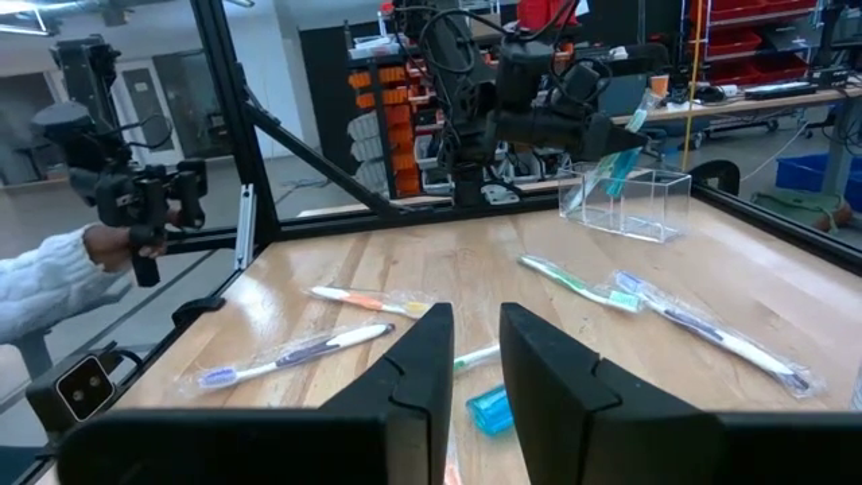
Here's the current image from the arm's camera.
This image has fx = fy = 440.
How far sideways must you move the gripper to be aligned with the toothbrush at pixel (222, 377), in cm?
Answer: Left 20.3 cm.
How far does the arm still need to advance before the fingertips are even with the toothbrush at pixel (222, 377), in cm?
Answer: Approx. 23.0 cm.
